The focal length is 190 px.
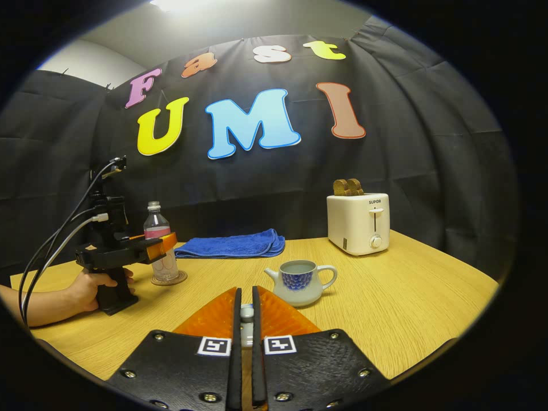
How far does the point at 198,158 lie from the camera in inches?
25.18

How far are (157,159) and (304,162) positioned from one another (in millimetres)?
602

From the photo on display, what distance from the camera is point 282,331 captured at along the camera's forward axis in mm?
76

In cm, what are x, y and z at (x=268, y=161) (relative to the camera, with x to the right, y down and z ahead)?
(-1.6, -17.5, 62.9)

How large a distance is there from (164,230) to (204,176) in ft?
1.247

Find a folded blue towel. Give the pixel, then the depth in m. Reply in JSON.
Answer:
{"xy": [235, 244], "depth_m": 0.559}

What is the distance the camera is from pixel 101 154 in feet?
1.990

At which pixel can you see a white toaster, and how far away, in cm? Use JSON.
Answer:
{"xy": [357, 222], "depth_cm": 40.7}

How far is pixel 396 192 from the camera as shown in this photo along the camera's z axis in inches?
23.88

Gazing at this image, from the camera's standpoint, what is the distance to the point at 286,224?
64.6 cm

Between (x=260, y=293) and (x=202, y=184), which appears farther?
(x=202, y=184)

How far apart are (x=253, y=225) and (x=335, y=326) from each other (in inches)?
20.10

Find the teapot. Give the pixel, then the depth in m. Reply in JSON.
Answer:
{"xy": [301, 281], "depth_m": 0.236}

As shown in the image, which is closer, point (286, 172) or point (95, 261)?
point (95, 261)

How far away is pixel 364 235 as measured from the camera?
40.1 centimetres

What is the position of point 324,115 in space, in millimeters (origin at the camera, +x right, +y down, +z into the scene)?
(211, -393, 617)

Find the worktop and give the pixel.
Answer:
(409,308)

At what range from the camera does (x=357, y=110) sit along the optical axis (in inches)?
24.05

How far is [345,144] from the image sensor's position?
622mm

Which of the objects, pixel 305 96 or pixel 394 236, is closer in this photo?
pixel 394 236

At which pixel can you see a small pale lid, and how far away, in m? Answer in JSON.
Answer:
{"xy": [247, 326], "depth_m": 0.082}

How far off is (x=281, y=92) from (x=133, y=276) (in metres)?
0.889
